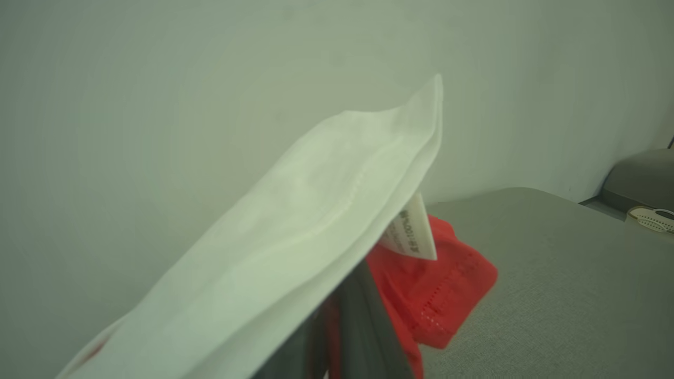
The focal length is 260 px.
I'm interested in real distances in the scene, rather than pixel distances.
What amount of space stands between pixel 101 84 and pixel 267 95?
0.197 metres

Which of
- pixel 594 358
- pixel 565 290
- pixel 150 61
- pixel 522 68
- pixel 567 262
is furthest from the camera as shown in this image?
pixel 522 68

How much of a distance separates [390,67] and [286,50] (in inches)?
6.59

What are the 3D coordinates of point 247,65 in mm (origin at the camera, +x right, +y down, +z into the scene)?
(-123, -194, 341)

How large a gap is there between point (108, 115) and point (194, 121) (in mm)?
99

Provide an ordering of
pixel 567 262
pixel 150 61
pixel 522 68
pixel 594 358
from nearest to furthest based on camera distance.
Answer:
pixel 594 358 < pixel 150 61 < pixel 567 262 < pixel 522 68

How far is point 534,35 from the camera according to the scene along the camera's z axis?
1.545 ft

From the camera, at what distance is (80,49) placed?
10.58 inches

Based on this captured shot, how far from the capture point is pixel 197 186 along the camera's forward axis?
0.393m

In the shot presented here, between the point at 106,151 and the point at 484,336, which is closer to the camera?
the point at 484,336

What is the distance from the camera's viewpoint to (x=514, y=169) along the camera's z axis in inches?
25.23

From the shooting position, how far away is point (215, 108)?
351 millimetres

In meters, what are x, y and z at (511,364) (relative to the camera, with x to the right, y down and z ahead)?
(0.180, 0.163, 0.259)

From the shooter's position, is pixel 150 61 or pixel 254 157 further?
pixel 254 157

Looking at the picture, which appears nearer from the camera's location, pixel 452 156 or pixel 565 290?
pixel 565 290

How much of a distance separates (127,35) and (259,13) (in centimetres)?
15.6

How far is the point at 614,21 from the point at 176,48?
0.918 metres

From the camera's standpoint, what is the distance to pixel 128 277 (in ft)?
1.384

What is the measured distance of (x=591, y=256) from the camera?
15.94 inches

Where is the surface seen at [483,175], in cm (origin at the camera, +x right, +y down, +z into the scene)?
(33.6, -8.0, 59.4)

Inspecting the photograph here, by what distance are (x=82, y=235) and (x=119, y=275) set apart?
91mm

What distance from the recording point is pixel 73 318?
16.37 inches

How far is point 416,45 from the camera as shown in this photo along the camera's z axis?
40.6 cm
